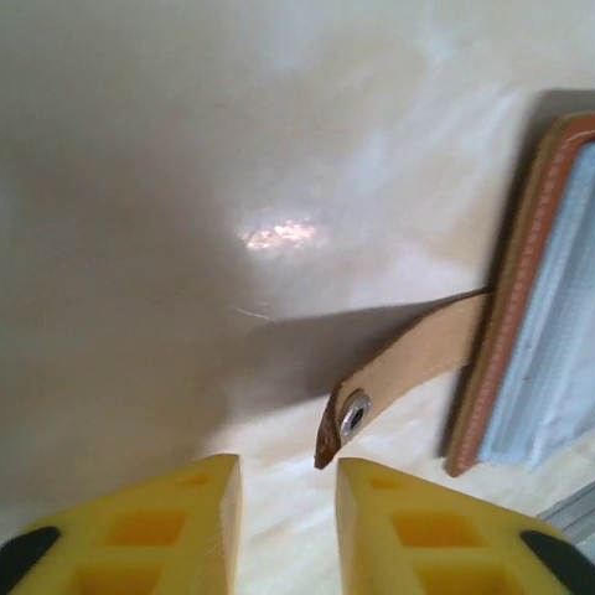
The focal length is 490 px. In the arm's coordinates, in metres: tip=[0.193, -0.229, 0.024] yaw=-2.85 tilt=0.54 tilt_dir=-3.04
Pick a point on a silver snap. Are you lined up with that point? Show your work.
Silver snap: at (353, 413)
Going straight down, the gripper lands at: (257, 434)
Offset right in the image ≈ 0.019 m
Offset up in the image ≈ 0.005 m
Image right, in the arm's axes = (cos(yaw), sin(yaw)) = (cos(-2.85), sin(-2.85)) = (-0.958, -0.287)
Image up, in the arm's axes = (-sin(yaw), cos(yaw)) = (0.287, -0.958)
Move = offset right × image right + offset up × image up = 0.019 × (-0.958, -0.287) + 0.005 × (0.287, -0.958) = (-0.017, -0.010) m
New position = tip + move = (0.193, -0.229) + (-0.017, -0.010) = (0.176, -0.239) m
Distance to move = √((-0.017)² + (-0.010)²) = 0.01972 m
Lined up (within 0.02 m)? 0.01972 < 0.02, so yes
